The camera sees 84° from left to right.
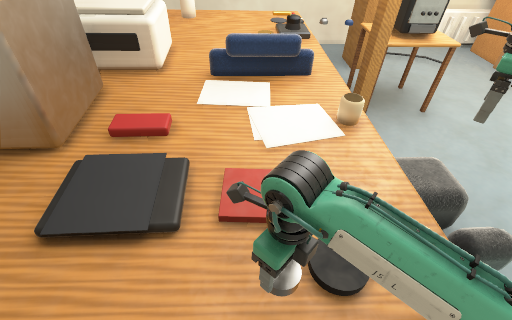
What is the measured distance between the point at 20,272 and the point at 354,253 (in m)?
0.712

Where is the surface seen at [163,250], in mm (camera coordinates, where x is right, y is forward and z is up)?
(-218, 670, -213)

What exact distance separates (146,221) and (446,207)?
142.7cm

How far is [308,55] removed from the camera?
1331mm

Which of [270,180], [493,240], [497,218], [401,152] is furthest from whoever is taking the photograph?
[401,152]

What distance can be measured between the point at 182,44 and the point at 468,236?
1.774 meters

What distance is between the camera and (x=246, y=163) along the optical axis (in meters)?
0.906

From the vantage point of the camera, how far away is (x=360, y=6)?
9.702 ft

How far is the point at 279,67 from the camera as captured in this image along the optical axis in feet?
4.454

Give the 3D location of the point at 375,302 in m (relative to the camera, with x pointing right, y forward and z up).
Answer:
(0.250, 0.596, -0.299)

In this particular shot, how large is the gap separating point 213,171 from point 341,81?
83.5 centimetres

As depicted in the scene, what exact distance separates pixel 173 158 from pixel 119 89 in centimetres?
59.3

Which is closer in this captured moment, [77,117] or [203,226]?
[203,226]

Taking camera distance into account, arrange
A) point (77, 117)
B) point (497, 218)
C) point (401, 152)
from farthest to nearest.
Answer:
point (401, 152)
point (497, 218)
point (77, 117)

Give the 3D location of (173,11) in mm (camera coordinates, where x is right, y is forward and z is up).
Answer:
(-627, 2160, 1128)

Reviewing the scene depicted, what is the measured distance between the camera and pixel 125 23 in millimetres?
1230

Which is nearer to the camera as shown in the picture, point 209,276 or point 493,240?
point 209,276

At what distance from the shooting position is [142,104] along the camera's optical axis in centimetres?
115.2

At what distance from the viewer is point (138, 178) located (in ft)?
2.592

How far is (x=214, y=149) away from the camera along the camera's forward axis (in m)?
0.953

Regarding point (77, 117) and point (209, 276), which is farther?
point (77, 117)

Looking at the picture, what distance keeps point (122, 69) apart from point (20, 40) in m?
0.632

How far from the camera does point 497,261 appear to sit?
129.1cm
